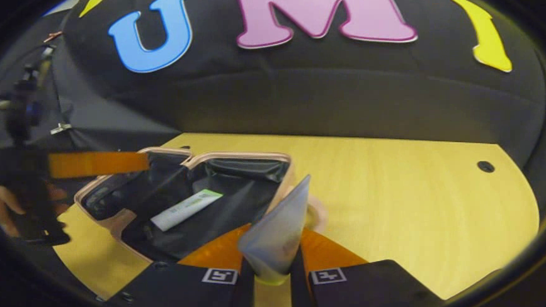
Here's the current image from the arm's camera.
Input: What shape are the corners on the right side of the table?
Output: Rounded
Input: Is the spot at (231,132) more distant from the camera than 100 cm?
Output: No
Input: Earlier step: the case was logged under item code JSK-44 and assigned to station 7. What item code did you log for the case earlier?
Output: The case was logged under item code JSK-44.
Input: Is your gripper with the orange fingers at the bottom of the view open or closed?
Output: Closed around an object
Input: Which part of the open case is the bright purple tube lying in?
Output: The tube in the open case is white with a green end, not purple.
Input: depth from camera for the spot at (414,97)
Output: 35.3 cm
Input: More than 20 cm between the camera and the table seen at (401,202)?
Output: Yes
